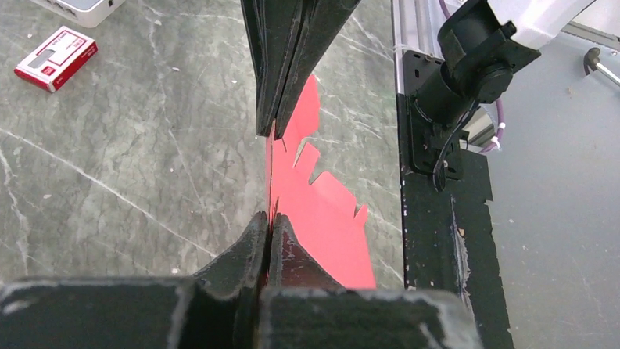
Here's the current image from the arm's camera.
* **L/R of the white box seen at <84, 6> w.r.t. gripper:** left
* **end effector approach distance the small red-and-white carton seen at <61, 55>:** 232 millimetres
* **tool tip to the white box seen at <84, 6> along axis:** 297 millimetres
